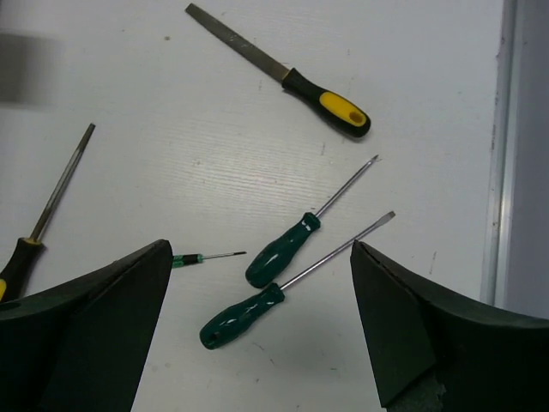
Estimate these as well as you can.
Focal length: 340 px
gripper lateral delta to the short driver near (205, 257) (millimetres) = left: 72
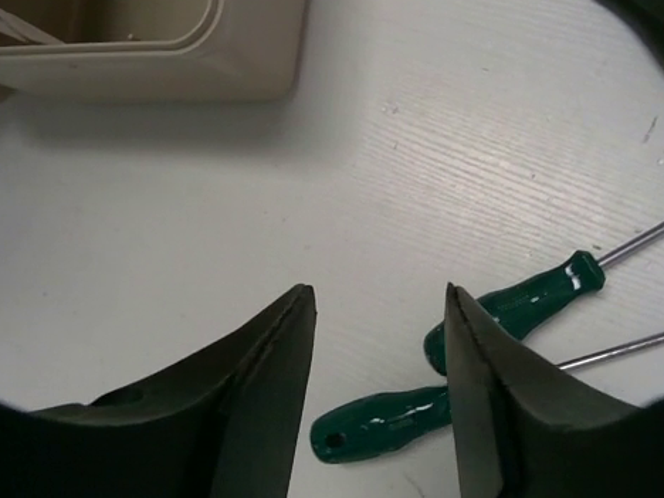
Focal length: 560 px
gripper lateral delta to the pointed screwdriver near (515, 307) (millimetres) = right: 63
